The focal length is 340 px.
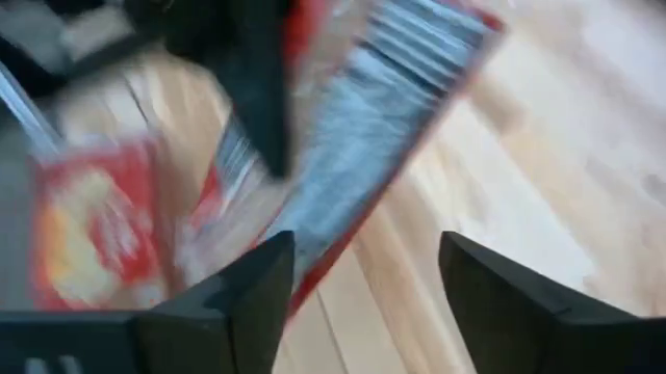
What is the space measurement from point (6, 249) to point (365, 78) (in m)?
0.49

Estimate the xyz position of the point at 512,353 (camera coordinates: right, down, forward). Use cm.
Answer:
(3.6, 3.4, 6.8)

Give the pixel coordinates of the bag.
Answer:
(376, 135)

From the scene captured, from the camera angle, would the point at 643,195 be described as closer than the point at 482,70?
Yes

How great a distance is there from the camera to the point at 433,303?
267mm

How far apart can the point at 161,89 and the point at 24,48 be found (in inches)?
8.39

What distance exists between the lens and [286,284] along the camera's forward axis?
3.67 inches

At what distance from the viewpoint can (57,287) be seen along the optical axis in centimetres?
25.6

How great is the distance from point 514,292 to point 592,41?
0.39 m

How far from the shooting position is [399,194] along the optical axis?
12.31 inches

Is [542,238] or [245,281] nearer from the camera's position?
[245,281]

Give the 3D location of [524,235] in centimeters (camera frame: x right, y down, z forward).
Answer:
(15.5, 3.9, 27.5)

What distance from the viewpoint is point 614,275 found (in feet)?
0.82

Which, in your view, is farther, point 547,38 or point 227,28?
point 547,38

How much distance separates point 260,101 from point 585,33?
378 millimetres

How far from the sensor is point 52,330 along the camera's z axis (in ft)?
0.11

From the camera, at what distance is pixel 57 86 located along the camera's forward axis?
49.9 cm

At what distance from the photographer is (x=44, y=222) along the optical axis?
274 millimetres
